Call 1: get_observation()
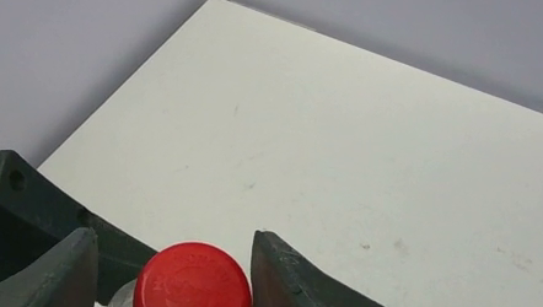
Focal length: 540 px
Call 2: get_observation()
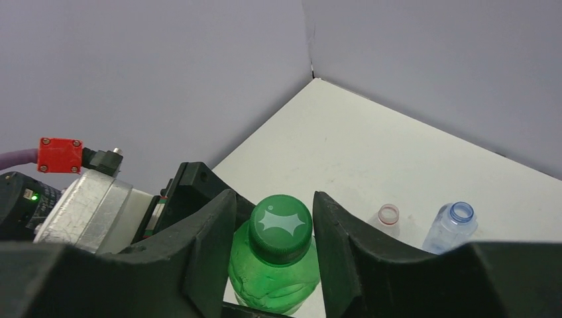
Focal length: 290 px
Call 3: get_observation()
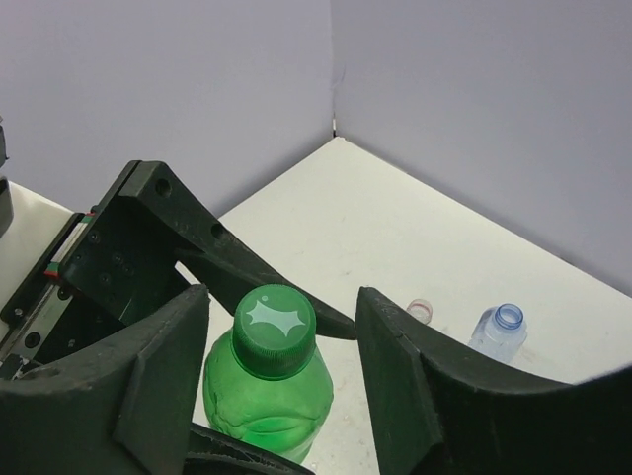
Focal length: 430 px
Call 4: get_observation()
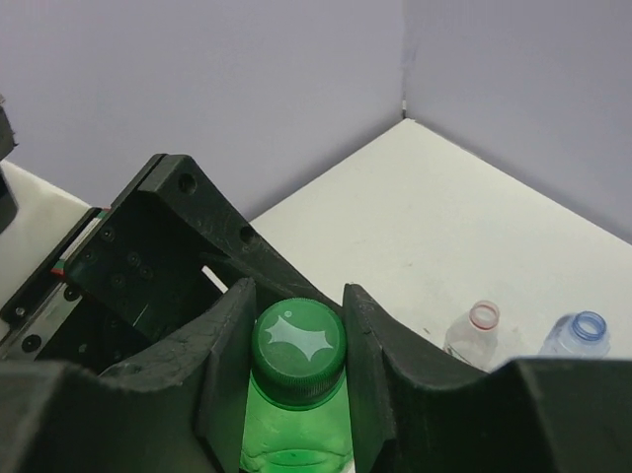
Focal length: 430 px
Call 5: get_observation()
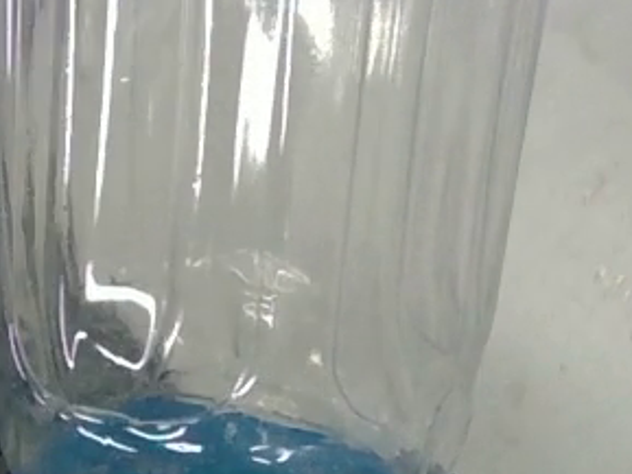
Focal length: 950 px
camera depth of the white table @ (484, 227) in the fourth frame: 0.765m
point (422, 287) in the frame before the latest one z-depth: 0.712m
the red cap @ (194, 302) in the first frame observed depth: 0.134m
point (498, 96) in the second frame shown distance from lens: 0.575m
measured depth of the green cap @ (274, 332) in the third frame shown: 0.148m
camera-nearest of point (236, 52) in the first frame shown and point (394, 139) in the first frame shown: point (394, 139) in the first frame shown
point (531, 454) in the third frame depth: 0.050m
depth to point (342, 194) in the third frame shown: 0.913m
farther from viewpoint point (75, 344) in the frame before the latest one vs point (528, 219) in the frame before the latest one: point (528, 219) in the frame before the latest one
